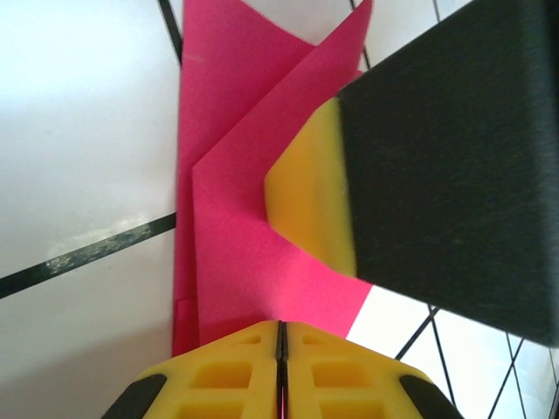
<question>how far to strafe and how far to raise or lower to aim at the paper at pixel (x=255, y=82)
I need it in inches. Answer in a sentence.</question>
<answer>Centering the claw on the paper means moving it 0.4 inches to the left and 2.3 inches up.</answer>
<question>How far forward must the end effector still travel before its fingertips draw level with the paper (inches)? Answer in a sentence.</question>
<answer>The paper lies ahead of the gripper tips, along the gripper axis, by 2.2 inches.</answer>
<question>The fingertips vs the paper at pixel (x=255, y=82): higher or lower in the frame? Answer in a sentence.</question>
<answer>In the frame, the fingertips appear lower than the paper at pixel (x=255, y=82).</answer>
